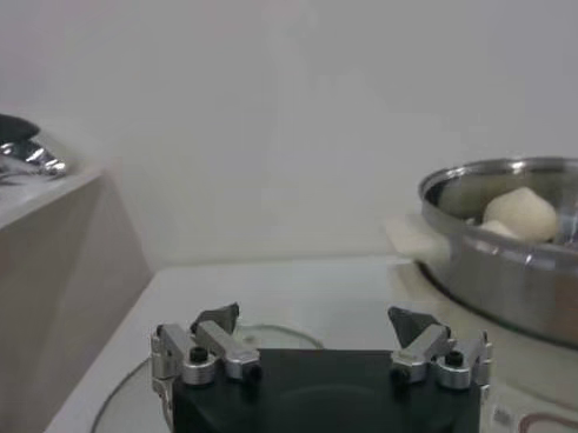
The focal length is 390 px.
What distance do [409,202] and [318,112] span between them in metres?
0.23

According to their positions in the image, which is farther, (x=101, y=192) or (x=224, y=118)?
(x=101, y=192)

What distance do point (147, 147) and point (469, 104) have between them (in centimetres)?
55.9

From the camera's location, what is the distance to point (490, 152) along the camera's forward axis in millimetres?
661

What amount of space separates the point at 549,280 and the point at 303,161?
481 mm

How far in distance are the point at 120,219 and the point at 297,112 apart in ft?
1.27

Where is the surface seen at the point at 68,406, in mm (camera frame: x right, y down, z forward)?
(-252, 217, 446)

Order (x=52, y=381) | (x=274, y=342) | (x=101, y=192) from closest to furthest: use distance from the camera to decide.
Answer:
(x=274, y=342) → (x=101, y=192) → (x=52, y=381)

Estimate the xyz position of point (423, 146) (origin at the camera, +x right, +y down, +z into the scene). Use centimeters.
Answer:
(23.5, -12.2, 66.8)

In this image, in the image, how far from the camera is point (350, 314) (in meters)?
0.56

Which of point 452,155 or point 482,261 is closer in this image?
point 482,261

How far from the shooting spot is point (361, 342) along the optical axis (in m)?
0.51

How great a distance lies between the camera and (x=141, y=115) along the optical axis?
674 mm

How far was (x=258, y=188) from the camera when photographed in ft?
2.33

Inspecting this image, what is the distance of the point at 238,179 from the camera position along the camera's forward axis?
70.4 cm

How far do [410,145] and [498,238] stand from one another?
1.395ft

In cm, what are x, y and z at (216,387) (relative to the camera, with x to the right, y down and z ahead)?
(-2.7, 6.3, 14.3)

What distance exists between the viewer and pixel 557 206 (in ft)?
1.48

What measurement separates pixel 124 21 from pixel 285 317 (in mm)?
531

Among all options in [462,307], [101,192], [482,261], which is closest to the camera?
[482,261]

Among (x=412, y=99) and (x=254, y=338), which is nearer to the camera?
(x=254, y=338)

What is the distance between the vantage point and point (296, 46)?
24.60 inches

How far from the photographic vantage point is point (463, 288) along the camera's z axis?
12.26 inches
